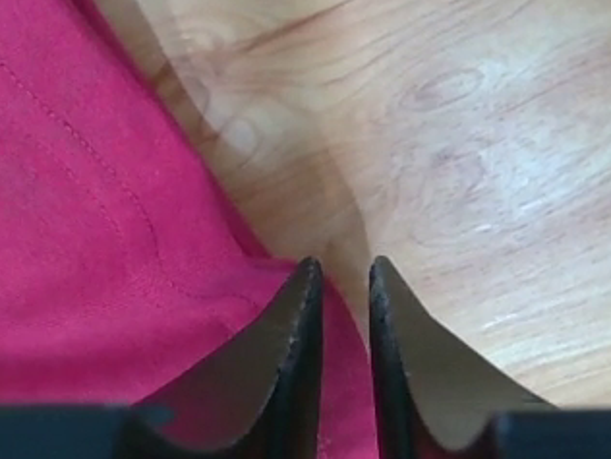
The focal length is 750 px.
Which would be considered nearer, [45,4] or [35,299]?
[45,4]

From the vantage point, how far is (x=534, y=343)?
16.5 centimetres

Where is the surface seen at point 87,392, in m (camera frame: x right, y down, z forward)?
(-0.046, 0.034, 0.165)

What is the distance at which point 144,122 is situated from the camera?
0.142 meters

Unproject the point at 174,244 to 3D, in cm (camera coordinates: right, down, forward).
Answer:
(-2.6, 0.3, 15.1)

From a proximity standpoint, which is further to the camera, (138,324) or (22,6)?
(138,324)

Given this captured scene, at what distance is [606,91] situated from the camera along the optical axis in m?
0.147

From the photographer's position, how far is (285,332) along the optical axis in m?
0.110

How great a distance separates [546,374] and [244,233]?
2.95 inches

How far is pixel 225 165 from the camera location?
15.2cm

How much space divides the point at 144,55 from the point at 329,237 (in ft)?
0.170

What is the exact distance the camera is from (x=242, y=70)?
0.146 m

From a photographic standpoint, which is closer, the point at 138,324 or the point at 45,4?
the point at 45,4

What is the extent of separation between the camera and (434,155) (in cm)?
15.1

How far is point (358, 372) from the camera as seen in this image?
0.164 metres

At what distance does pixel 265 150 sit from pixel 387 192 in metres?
0.026

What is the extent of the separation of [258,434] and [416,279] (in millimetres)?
93

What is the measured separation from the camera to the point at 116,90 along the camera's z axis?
0.460 ft

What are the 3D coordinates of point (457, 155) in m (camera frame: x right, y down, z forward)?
(0.031, -0.015, 0.151)

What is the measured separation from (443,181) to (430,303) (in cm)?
2.7

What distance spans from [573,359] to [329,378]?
0.055 m
